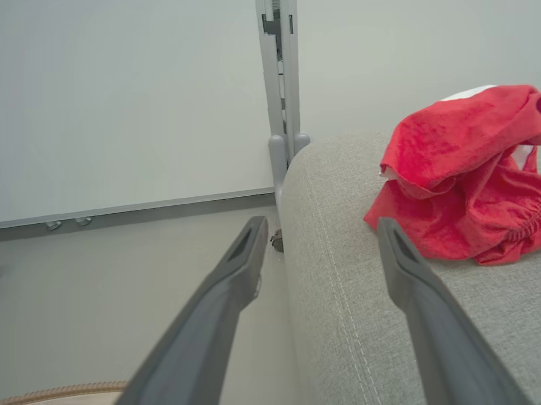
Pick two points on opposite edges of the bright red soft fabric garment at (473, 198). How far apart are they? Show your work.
Actual size ≈ 13.2 cm
Edges: (442, 100), (495, 264)
Size in the image = √((495 − 442)² + (264 − 100)²) = 172 px
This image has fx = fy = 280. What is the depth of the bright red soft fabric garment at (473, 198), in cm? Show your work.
Distance from the camera = focal length × actual size ÷ size in the image = 280 × 13.2 ÷ 172 = 21.5 cm
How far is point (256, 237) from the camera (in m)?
0.094
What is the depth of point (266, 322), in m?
0.557
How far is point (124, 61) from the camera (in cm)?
55.8
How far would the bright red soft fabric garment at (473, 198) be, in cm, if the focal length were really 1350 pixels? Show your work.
Distance from the camera = focal length × actual size ÷ size in the image = 1350 × 13.2 ÷ 172 = 103.6 cm
